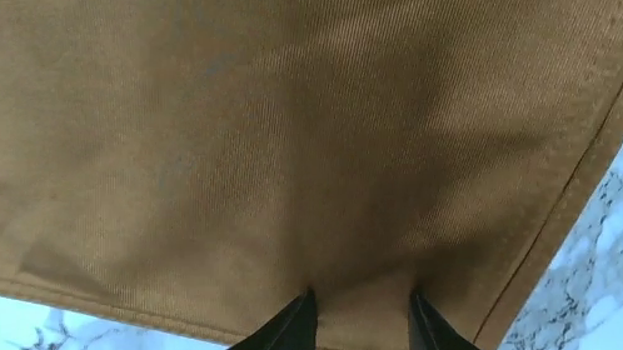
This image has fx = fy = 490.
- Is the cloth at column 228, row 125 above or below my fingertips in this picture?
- Above.
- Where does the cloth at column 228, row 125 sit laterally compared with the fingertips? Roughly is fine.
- Left 3 centimeters.
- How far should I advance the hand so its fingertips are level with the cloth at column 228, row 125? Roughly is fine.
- 2 centimeters.
